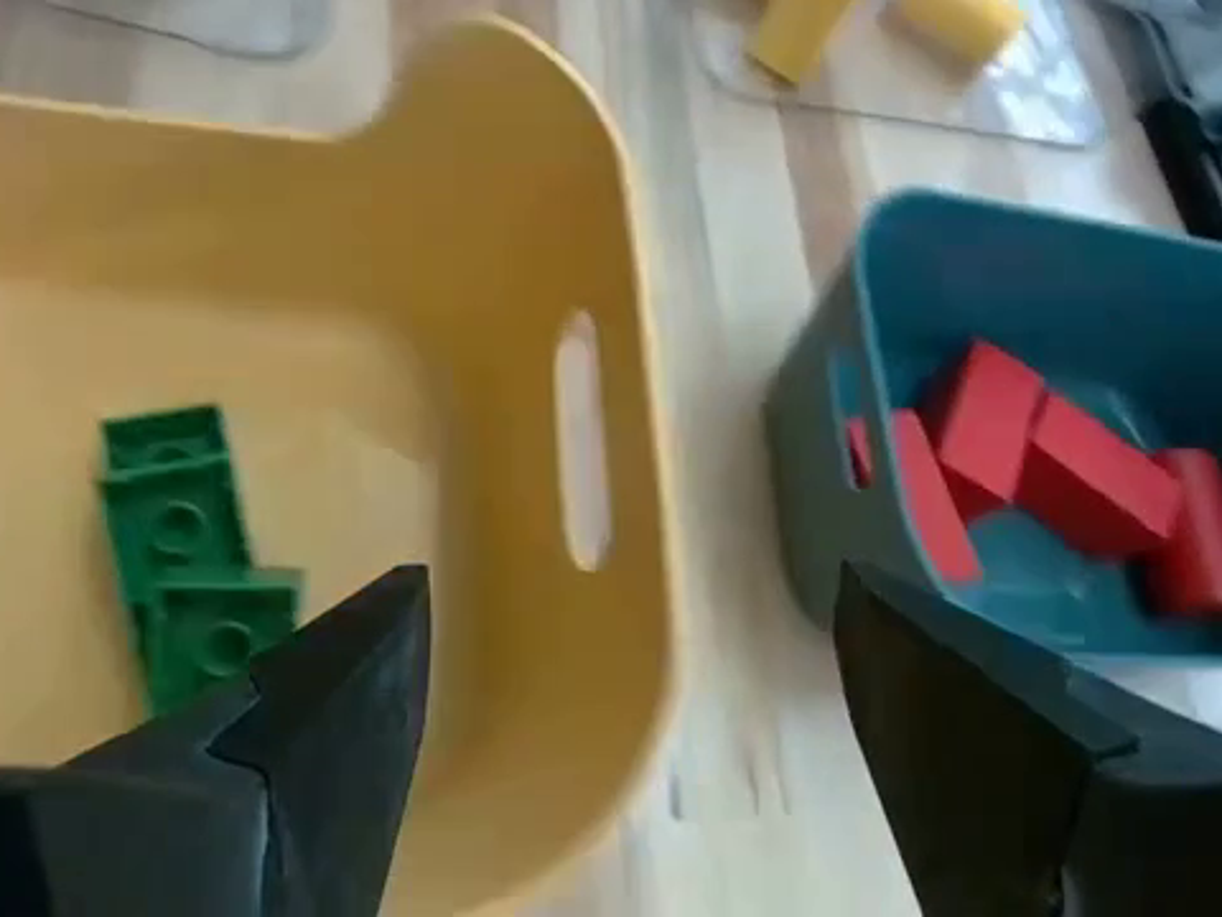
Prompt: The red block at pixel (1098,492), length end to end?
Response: about 2.3 inches

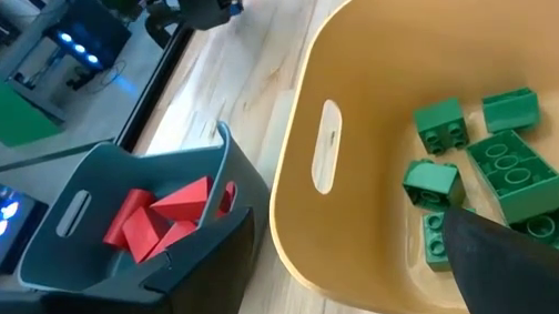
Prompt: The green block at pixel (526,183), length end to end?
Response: about 2.1 inches

